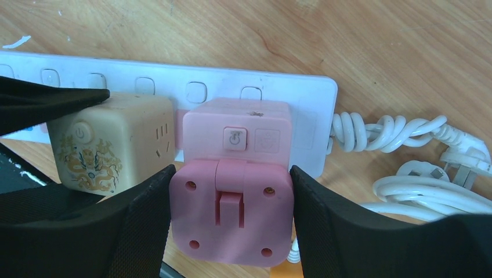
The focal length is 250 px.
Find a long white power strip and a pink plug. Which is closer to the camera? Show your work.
Long white power strip: at (190, 84), depth ≈ 18.7 cm
Pink plug: at (231, 190), depth ≈ 12.2 cm
Compare the depths: 12.2 < 18.7
Closer: pink plug
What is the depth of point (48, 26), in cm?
22.3
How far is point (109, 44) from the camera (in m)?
0.22
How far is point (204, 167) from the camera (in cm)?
12.4
